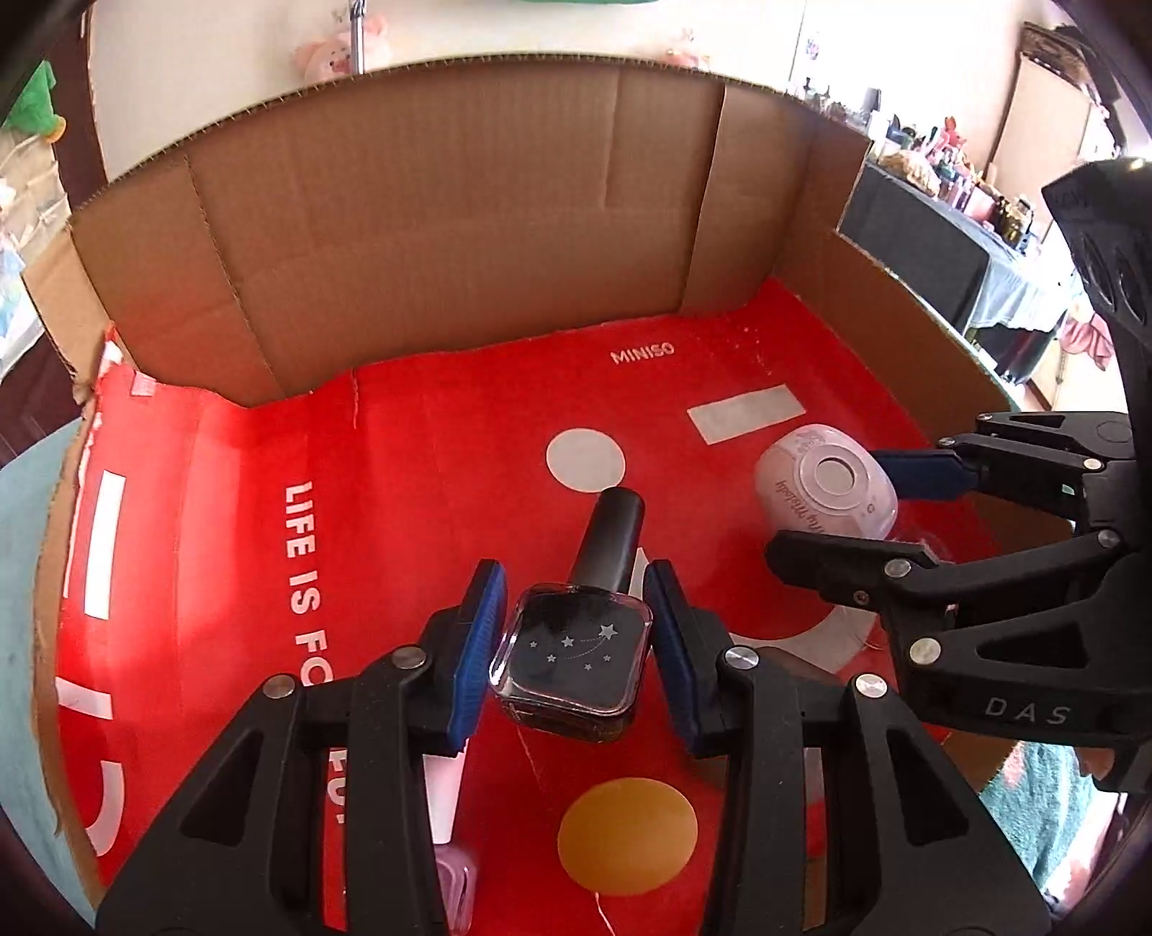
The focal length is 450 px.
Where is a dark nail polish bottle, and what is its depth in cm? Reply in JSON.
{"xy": [566, 671], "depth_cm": 9.0}
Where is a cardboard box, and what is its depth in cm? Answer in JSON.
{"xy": [441, 206], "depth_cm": 14.6}
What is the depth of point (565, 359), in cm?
20.8
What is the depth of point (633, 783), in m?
0.09
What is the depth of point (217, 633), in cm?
11.0
